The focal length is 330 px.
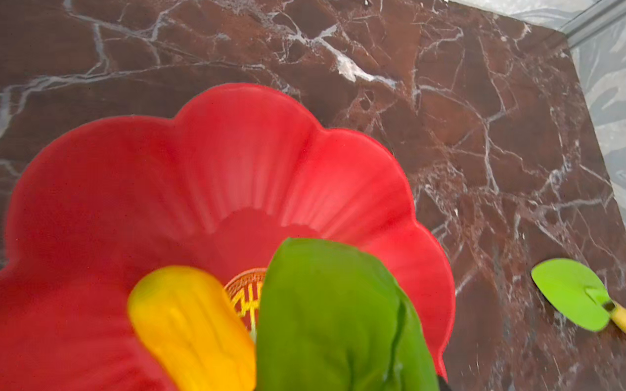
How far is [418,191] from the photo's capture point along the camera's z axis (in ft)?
1.001

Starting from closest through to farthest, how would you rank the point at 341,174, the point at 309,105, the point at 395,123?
the point at 341,174, the point at 309,105, the point at 395,123

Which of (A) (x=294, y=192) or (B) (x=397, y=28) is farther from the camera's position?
(B) (x=397, y=28)

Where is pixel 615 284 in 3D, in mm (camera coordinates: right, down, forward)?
(407, 112, 397)

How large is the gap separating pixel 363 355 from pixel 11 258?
0.500 feet

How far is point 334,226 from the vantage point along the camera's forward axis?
252mm

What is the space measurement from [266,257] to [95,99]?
0.138m

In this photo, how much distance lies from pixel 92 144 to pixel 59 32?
10.1cm

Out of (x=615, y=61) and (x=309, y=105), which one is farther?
(x=615, y=61)

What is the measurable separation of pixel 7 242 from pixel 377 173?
19.2cm

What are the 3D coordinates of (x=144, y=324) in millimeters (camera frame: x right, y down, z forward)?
(-79, 58, 170)

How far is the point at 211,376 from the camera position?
0.172 metres

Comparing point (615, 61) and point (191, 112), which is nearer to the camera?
point (191, 112)

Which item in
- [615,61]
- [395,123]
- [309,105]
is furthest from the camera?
[615,61]

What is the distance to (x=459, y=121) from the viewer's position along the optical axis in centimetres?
35.0

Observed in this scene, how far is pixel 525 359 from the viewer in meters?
0.306

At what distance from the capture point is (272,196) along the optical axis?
240 mm

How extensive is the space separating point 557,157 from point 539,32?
18.9 centimetres

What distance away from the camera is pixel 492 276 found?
1.036 feet

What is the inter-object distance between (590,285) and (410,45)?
322mm

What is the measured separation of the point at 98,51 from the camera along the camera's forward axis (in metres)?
0.231

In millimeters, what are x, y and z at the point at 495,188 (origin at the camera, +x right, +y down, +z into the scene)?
(204, -8, 349)

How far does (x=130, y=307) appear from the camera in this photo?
17.1 centimetres
